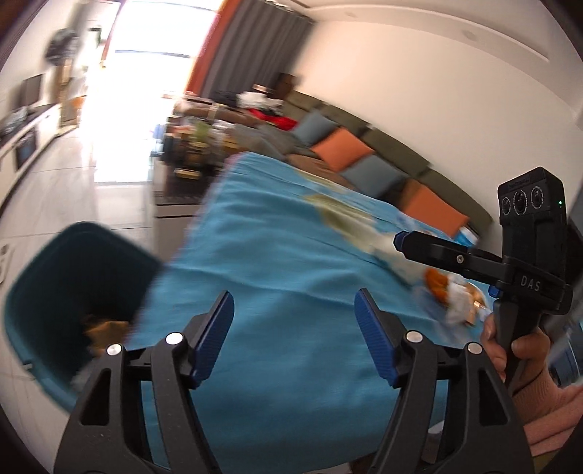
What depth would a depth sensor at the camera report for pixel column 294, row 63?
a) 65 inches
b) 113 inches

b

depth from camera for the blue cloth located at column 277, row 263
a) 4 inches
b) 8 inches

b

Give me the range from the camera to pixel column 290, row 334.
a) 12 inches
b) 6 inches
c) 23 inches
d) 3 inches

b

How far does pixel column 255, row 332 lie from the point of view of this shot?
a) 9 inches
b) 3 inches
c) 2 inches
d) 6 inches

d

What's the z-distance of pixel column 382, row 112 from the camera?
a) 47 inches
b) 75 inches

b

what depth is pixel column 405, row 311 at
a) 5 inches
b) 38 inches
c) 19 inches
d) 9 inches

d

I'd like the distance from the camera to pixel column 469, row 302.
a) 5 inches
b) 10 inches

b

